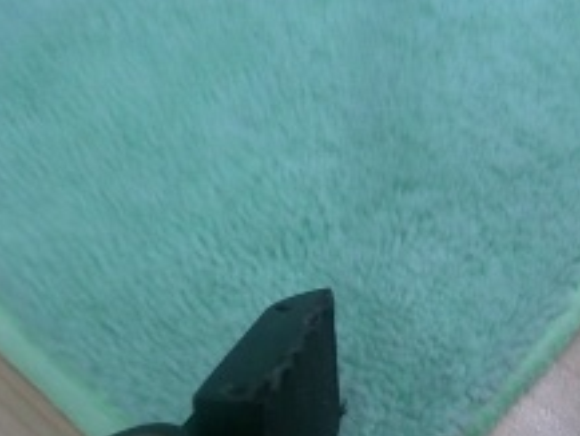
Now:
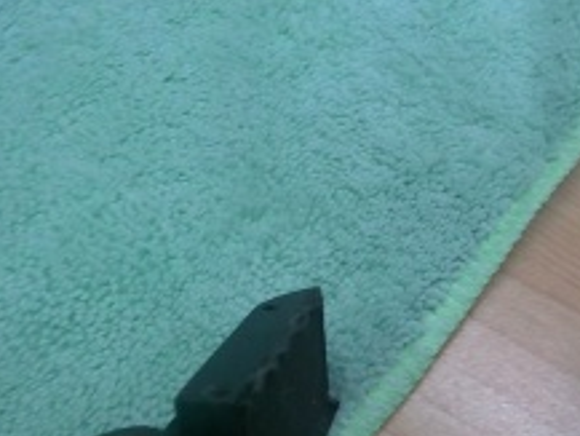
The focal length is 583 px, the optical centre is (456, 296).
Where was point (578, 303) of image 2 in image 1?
out of view
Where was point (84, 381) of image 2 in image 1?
hidden
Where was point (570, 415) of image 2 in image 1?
out of view
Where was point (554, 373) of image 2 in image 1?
out of view
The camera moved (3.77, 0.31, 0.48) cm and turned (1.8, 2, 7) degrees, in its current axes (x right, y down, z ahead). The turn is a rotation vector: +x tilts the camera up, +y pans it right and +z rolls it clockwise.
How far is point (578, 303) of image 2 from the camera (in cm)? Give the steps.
Match in image 1: out of view, so can't triangulate
Depth ≈ 11.6 cm
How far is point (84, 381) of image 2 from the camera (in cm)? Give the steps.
Match in image 1: hidden, so can't triangulate
Depth ≈ 9.2 cm
